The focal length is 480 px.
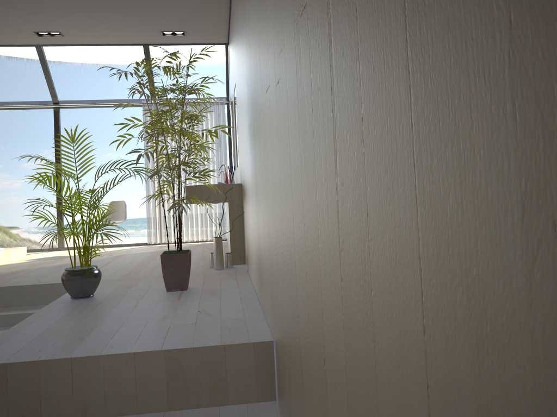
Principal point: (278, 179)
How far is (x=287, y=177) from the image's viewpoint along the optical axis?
153 centimetres

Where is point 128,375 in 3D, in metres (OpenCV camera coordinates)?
(-0.64, 0.84, 2.06)

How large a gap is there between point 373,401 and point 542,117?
21.8 inches

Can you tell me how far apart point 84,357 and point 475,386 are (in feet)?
6.49

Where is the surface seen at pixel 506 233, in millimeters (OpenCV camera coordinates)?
(175, 42, 371)

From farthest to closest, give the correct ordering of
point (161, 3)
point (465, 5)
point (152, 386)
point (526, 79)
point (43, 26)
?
1. point (43, 26)
2. point (161, 3)
3. point (152, 386)
4. point (465, 5)
5. point (526, 79)

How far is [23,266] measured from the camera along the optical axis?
17.0ft

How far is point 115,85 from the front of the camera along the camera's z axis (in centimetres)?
1695

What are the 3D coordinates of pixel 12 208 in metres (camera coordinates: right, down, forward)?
(-8.49, 0.93, 15.35)

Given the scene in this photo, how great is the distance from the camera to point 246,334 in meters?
2.26

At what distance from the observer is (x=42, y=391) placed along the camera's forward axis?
2012 mm

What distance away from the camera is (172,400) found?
2074 millimetres

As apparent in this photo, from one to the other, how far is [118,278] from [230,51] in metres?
3.15

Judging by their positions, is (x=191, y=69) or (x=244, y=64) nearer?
(x=244, y=64)

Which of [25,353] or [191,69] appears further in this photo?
[191,69]

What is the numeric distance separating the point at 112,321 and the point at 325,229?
2.00 metres

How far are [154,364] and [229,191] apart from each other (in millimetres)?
2611

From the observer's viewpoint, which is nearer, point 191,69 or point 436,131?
point 436,131

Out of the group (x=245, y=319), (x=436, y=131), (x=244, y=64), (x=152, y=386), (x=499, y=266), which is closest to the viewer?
(x=499, y=266)

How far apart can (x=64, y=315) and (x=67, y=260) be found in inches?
121

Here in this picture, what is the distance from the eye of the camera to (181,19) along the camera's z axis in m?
5.64

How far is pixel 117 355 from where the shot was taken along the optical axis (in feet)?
6.74

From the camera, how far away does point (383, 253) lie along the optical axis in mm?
655
